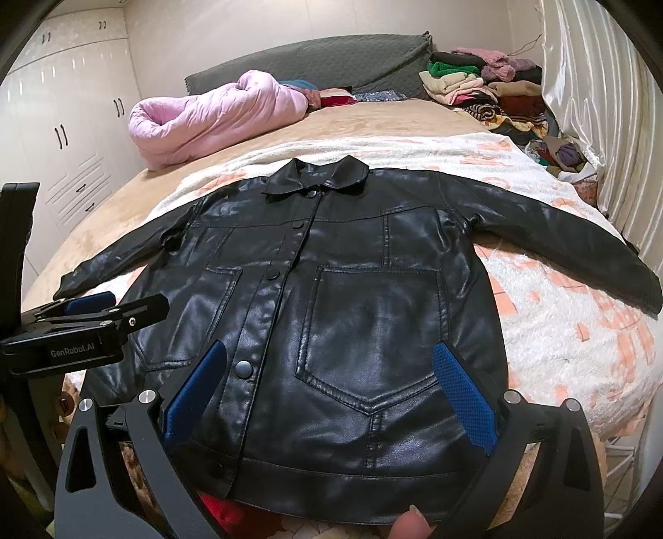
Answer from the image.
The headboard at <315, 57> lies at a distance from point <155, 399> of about 223.7 centimeters.
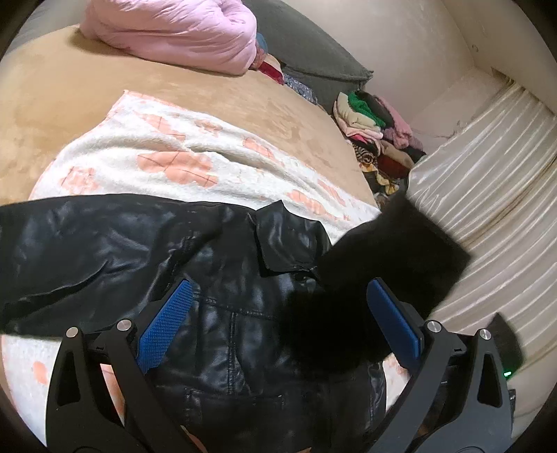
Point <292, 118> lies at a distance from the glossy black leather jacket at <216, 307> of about 91.2 centimeters.
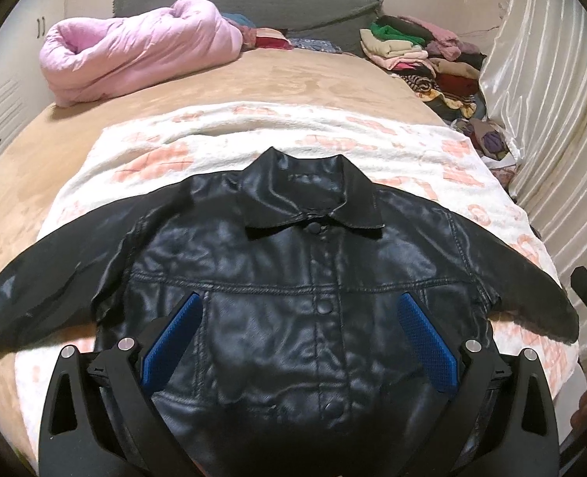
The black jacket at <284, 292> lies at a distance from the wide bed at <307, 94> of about 62.1 centimeters.
